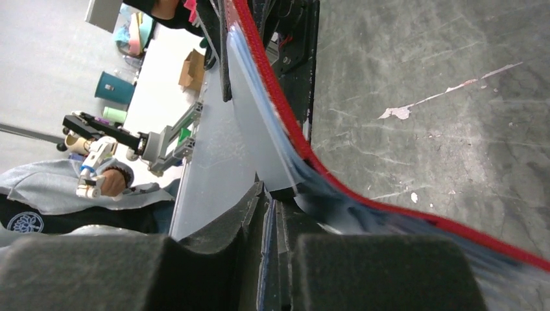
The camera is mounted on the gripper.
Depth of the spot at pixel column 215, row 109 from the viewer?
74.3 cm, roughly.
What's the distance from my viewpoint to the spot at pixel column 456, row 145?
I'd estimate 21.1 cm.
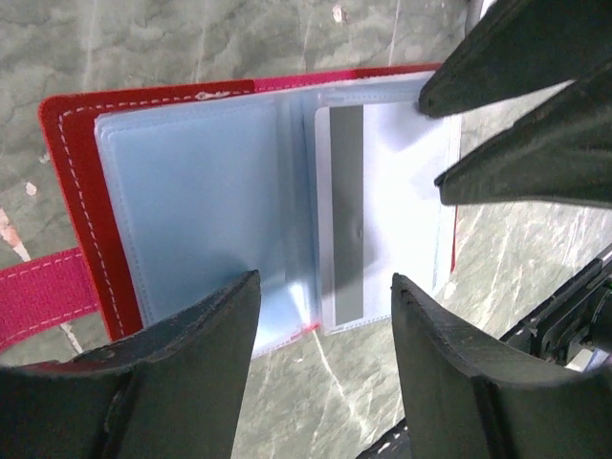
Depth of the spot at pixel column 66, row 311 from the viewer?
12.7 cm, roughly.
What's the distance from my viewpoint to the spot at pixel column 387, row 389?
I'd estimate 23.0 cm.
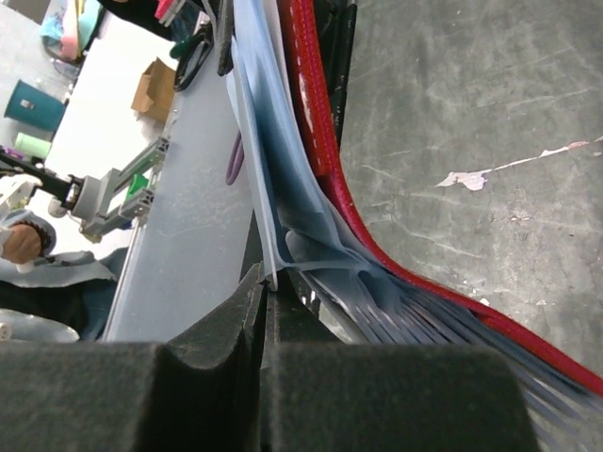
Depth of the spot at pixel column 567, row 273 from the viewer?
20.6 cm, roughly.
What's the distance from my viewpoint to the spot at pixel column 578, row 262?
I'd estimate 20.4 cm.
